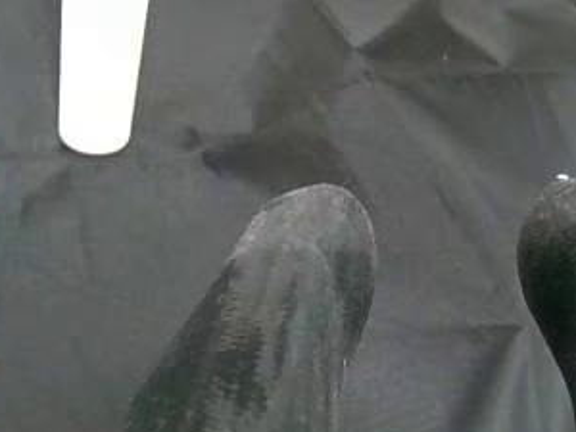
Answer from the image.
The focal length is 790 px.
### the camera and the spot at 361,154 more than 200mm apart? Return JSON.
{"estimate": true}

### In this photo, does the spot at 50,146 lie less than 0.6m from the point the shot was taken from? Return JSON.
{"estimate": true}

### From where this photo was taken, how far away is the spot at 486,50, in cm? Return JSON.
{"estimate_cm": 36.3}

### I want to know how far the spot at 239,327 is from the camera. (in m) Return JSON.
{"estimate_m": 0.068}

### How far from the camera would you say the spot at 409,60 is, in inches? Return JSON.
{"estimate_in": 13.6}

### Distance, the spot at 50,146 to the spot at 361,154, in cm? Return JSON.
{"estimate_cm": 10.6}

